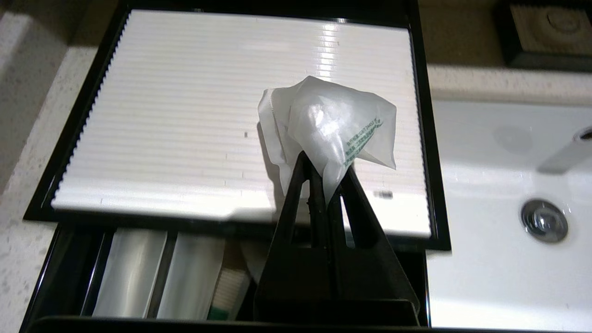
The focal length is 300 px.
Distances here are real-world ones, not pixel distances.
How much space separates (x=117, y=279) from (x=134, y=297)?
14 millimetres

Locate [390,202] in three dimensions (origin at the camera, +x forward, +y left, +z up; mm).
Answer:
(164, -52, -18)

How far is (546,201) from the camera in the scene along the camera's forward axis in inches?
15.58

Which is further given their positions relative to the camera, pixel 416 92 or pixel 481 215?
pixel 481 215

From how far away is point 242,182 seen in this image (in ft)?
0.541

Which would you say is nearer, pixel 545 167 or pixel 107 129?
pixel 107 129

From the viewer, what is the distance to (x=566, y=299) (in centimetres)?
34.0

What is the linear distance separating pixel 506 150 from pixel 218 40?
333 mm

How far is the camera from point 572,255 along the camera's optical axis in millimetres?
364

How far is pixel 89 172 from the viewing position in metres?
0.164

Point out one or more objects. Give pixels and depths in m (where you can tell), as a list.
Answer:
- green label (217, 310): 0.176 m
- small squarish packet (333, 124)

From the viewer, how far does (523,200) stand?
395 mm

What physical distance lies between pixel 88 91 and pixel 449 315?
15.49 inches

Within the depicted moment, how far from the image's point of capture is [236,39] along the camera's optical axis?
216mm

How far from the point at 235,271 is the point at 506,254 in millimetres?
349

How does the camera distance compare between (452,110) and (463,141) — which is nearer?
(452,110)

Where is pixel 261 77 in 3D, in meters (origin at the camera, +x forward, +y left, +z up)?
(0.203, 0.024, 0.063)

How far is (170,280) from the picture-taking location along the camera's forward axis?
16.9 centimetres
